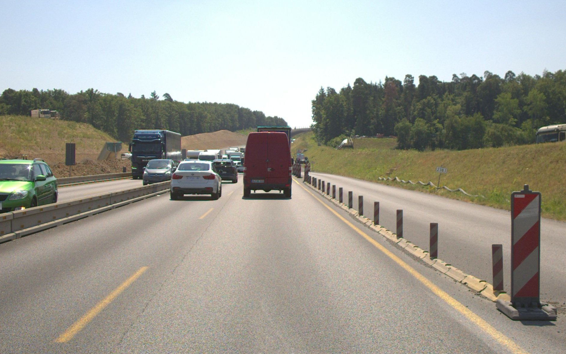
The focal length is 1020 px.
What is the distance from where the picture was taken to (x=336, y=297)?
11420 millimetres

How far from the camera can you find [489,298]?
37.3 feet

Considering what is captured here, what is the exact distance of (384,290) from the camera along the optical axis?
1213 cm

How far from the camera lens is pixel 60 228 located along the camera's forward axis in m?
22.3

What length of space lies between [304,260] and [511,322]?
6109 millimetres

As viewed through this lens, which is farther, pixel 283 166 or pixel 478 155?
pixel 478 155

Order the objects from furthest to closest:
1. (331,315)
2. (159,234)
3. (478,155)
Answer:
1. (478,155)
2. (159,234)
3. (331,315)

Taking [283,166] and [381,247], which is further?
[283,166]

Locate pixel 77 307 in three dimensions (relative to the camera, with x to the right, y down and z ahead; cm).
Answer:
(-212, 133, 1052)

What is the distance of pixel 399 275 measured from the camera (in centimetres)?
1353

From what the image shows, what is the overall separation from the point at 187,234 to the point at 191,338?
1190cm

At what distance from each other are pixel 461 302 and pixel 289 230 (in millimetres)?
10998

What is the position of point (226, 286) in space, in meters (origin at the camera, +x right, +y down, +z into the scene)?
(-0.67, 1.31, 12.29)

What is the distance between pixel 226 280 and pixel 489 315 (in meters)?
3.88

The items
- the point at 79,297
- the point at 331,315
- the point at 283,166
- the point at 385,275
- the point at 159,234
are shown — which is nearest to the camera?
the point at 331,315

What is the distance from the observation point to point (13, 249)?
17226mm

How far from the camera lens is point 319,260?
16.0 m

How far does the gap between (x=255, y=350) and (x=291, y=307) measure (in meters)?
2.30

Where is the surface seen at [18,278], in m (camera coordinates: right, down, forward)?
(-3.39, 1.29, 13.14)

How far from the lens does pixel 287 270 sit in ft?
46.9

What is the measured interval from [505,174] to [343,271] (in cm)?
4188

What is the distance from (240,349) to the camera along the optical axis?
8.28 m
